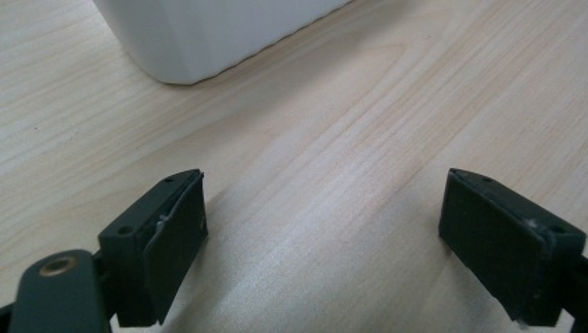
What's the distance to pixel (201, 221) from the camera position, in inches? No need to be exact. Approximately 4 inches.
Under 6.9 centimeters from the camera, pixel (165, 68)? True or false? False.
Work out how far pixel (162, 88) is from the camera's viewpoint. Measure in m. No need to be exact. Approximately 0.13 meters.
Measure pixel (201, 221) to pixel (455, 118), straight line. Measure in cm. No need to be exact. Approximately 11 centimeters.
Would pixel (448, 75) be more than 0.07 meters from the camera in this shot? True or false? True.
